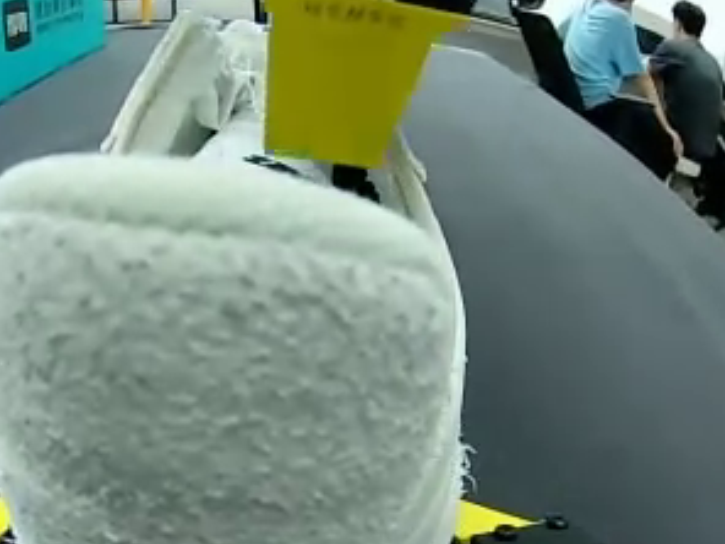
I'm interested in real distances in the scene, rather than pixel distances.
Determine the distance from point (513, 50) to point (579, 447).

Somewhere around 289.8 cm.

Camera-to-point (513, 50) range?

Looks like 264.1 cm.

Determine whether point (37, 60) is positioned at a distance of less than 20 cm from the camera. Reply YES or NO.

NO

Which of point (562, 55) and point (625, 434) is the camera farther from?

Point (562, 55), I'd say.

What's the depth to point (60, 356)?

The depth is 4.3 cm.

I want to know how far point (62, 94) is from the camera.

43.4 cm.

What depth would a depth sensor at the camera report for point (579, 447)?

That's 17.2 cm.

